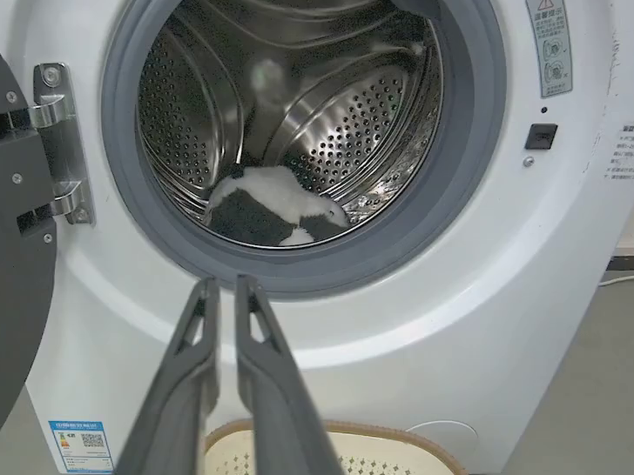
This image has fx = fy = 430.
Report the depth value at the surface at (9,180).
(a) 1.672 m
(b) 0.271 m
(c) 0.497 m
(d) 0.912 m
(b)
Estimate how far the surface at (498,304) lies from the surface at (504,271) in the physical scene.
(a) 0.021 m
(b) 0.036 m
(b)
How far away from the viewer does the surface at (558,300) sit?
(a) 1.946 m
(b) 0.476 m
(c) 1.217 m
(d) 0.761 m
(b)
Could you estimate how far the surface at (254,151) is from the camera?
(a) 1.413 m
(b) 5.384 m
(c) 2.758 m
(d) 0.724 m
(d)
